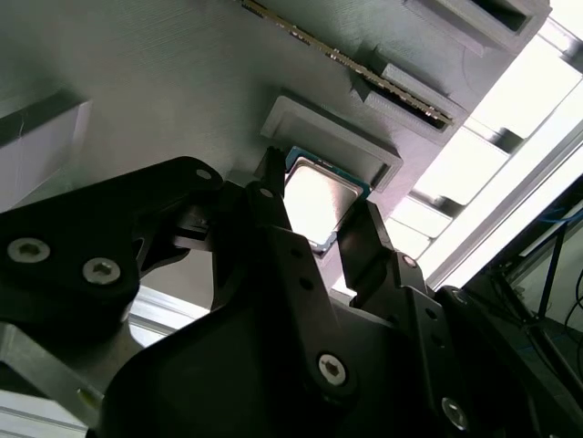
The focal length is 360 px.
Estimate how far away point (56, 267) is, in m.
0.066
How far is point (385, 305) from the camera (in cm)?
10.3
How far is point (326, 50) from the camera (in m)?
0.115
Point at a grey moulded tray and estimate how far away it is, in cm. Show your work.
Pixel: (296, 122)
Edges: (271, 112), (395, 174)
Apparent size = sqrt((395 - 271)^2 + (174 - 112)^2) = 139 px
True size: about 5.7 cm
Distance = focal length * true size / apparent size = 360 * 5.7 / 139 = 14.8 cm
